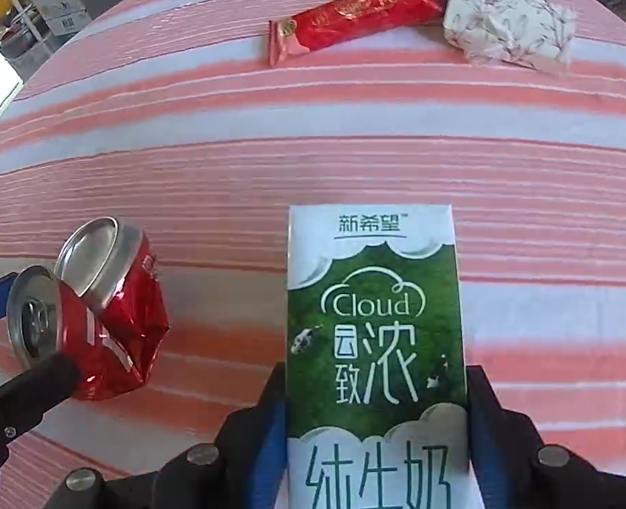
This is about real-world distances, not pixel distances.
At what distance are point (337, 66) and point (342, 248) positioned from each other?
15.6cm

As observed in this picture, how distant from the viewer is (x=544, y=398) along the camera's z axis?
129mm

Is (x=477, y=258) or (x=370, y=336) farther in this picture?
(x=477, y=258)

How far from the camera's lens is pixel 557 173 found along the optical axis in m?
0.17

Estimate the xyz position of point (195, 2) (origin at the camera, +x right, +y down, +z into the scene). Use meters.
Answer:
(-0.113, -0.222, 0.323)

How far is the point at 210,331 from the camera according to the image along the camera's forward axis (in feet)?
0.57

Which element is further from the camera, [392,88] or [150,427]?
[392,88]

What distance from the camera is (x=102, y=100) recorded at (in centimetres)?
28.5

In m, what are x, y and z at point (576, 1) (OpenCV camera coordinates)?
(0.185, -0.190, 0.227)

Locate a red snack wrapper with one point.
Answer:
[358, 17]

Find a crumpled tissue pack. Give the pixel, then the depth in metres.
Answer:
[510,24], 0.186 metres

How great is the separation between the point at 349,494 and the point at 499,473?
0.04 m

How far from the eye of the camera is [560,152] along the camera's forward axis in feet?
0.57

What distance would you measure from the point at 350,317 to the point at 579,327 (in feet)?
0.32

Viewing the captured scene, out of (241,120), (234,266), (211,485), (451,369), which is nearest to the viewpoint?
(211,485)

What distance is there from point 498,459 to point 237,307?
0.12 metres

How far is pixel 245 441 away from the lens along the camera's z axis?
8.5 centimetres

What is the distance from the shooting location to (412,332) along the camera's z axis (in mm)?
105

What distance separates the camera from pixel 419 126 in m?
0.20
